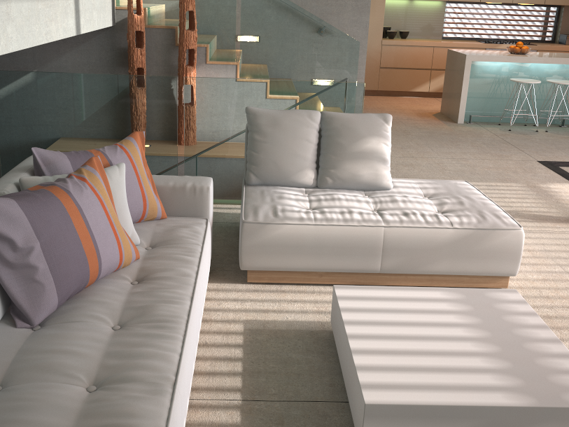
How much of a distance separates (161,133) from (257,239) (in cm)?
159

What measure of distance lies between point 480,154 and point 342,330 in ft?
14.8

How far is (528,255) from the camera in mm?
4123

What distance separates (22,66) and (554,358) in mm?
5776

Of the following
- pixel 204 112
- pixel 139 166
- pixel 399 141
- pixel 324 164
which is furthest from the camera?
pixel 399 141

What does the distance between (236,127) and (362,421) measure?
2805mm

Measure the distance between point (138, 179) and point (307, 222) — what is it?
0.94 m

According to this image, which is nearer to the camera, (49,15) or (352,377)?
(352,377)

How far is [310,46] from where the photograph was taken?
21.2ft

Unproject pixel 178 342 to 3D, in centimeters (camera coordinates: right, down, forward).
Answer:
(-38, 46, 222)

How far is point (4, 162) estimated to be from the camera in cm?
460

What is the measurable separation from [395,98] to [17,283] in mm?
8413

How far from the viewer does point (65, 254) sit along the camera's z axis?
2359mm

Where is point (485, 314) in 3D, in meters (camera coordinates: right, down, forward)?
(0.90, 0.45, 2.83)

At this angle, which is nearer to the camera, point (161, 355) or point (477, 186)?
point (161, 355)

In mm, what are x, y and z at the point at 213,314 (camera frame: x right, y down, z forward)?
(-368, 519, 3208)

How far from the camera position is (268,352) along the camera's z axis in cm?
291

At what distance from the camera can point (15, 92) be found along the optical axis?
4420 mm

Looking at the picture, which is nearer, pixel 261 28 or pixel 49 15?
pixel 49 15

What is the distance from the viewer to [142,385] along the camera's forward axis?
6.49 ft

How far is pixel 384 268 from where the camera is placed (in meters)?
3.50

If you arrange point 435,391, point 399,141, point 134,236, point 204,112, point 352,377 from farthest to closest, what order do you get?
point 399,141, point 204,112, point 134,236, point 352,377, point 435,391

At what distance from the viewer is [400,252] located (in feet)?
11.4
